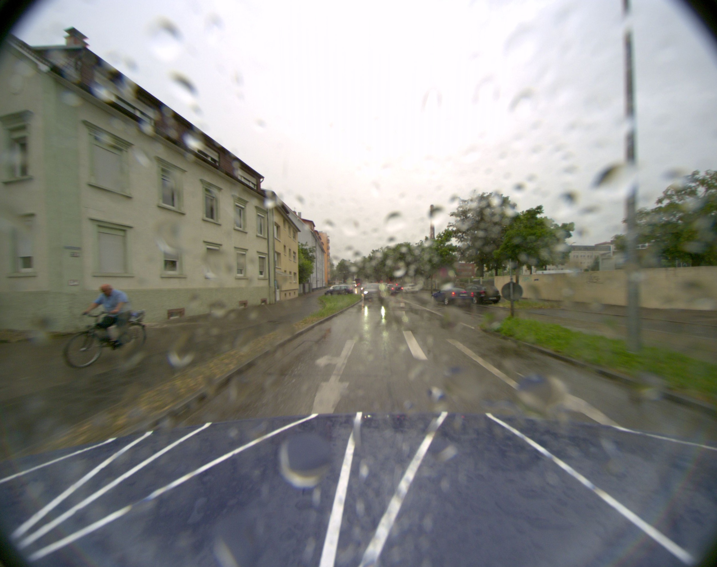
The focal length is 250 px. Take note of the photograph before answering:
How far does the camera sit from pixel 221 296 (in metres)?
15.9

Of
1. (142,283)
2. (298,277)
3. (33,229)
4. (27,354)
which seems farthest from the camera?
(298,277)

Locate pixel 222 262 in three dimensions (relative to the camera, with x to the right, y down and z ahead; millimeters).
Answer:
(-8738, -1515, 16061)

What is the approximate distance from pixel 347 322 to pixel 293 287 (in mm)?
20290

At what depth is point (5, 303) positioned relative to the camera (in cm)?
911

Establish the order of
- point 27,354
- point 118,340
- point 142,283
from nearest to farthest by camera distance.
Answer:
point 118,340
point 27,354
point 142,283

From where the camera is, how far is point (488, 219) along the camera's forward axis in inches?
1152

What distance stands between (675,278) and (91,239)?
2426cm

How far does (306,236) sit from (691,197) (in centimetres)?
4768

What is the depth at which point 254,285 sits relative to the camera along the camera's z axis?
62.8ft

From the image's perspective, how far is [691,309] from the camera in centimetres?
1089

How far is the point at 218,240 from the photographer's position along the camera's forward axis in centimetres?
1572

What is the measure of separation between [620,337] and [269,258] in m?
23.4

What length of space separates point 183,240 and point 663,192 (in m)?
26.5

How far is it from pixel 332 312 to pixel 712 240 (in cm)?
1878

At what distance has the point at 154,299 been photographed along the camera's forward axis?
11716 mm

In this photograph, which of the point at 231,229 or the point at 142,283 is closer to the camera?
the point at 142,283

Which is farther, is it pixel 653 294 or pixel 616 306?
pixel 616 306

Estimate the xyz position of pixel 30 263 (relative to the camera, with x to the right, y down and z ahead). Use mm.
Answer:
(-11451, -782, 8755)

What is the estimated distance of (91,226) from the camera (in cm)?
947

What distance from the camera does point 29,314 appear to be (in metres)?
8.91

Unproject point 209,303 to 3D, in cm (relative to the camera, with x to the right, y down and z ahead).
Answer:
(-890, 99, 1487)
